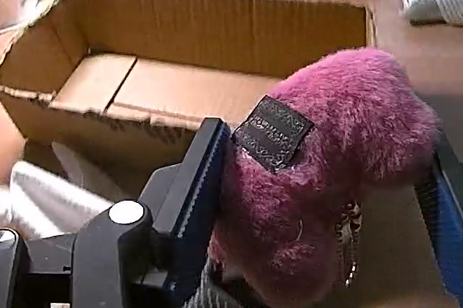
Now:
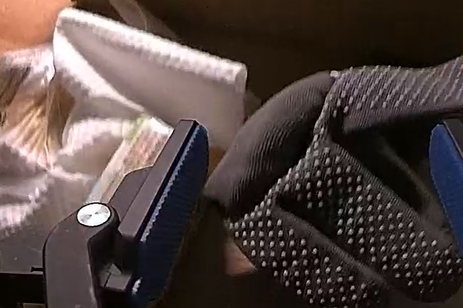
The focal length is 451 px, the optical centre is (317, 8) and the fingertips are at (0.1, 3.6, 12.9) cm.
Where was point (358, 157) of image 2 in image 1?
[235, 298]
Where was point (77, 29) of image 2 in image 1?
[28, 182]
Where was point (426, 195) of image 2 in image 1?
out of view
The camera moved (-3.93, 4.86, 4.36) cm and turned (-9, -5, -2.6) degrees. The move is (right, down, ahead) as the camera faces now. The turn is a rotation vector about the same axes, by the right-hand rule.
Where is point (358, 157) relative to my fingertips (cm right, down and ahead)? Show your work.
Match in image 1: (235, 298)
Lens distortion: too large to triangulate
Estimated depth ≈ 14.2 cm
Right of the camera ≈ 1.3 cm
Down from the camera ≈ 4.9 cm
From the fingertips = (right, down, depth) - fingertips = (1.3, 4.9, 14.2) - (0.1, 3.6, 12.9) = (1.2, 1.3, 1.3) cm
Between the fingers? maybe
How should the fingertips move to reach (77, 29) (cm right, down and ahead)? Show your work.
Match in image 1: (28, 182)
Lens distortion: too large to triangulate
Estimated depth ≈ 18.9 cm
Right of the camera ≈ -11.2 cm
Down from the camera ≈ 1.0 cm
From the fingertips = (right, down, depth) - fingertips = (-11.2, 1.0, 18.9) - (0.1, 3.6, 12.9) = (-11.3, -2.6, 6.0) cm
Between the fingers? no
